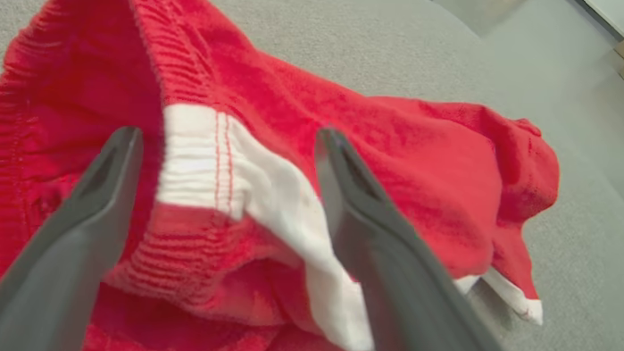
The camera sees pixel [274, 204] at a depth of 10.9 cm.
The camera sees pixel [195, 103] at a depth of 9.7 cm.
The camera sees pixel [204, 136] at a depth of 9.6 cm.
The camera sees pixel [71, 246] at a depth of 6.8 cm.
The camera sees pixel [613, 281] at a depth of 41.4 cm.
